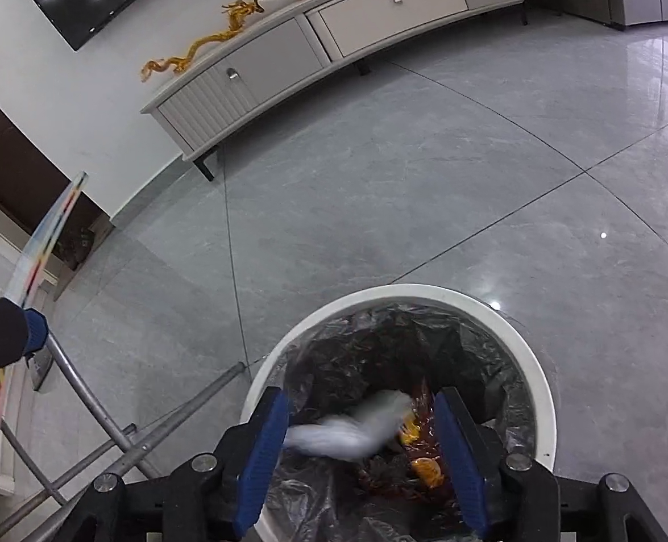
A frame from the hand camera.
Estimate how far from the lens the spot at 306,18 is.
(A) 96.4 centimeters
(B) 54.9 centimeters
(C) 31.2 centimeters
A
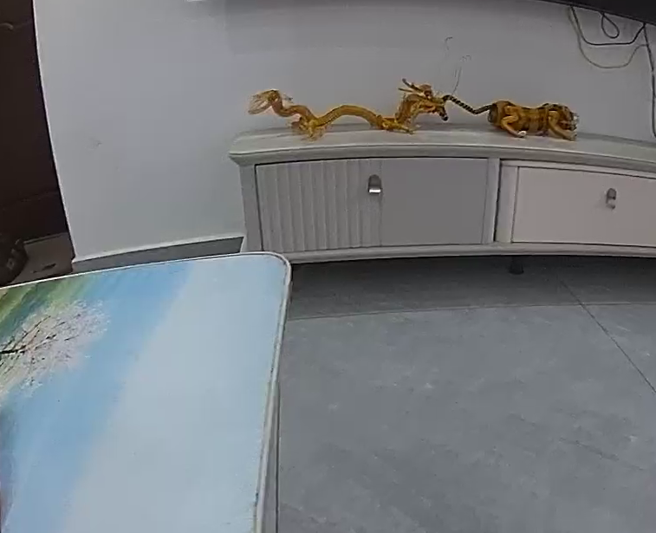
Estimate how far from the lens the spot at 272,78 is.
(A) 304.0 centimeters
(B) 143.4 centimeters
B
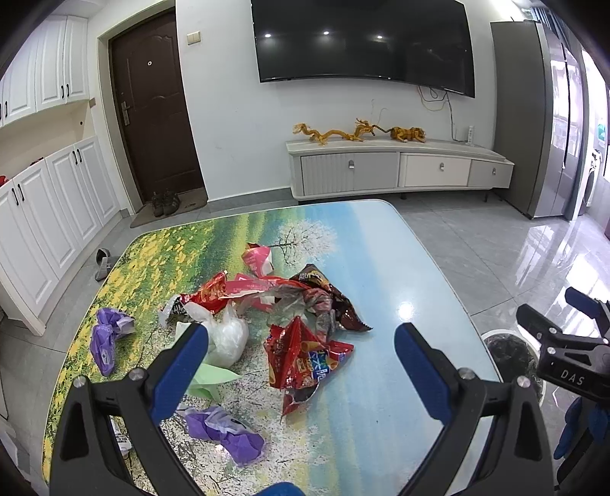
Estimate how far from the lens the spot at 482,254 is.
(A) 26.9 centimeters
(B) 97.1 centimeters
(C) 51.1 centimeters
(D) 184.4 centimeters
B
